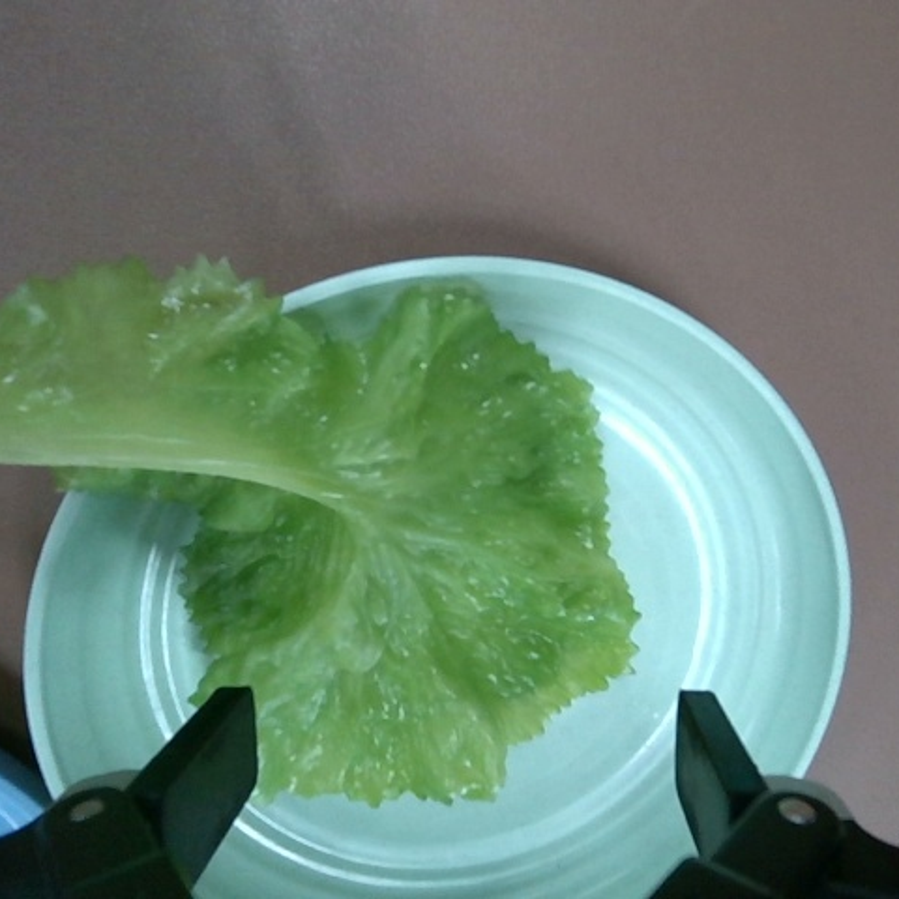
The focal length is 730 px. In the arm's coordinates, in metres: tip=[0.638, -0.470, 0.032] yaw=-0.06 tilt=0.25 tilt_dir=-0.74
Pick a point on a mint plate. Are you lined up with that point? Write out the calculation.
Mint plate: at (729, 527)
Where the gripper would land: (456, 689)
Offset right in the picture ≈ 0.077 m
Offset up in the picture ≈ 0.033 m
Picture right, in the arm's axes = (cos(yaw), sin(yaw)) = (cos(-0.06), sin(-0.06)) = (0.998, -0.060)
Picture up, in the arm's axes = (-sin(yaw), cos(yaw)) = (0.060, 0.998)
Move = offset right × picture right + offset up × picture up = 0.077 × (0.998, -0.060) + 0.033 × (0.060, 0.998) = (0.079, 0.028) m
New position = tip + move = (0.638, -0.470) + (0.079, 0.028) = (0.717, -0.442) m
Length of the move = √(0.079² + 0.028²) = 0.084 m
Lined up (within 0.02 m)? 0.084 ≥ 0.02, so no
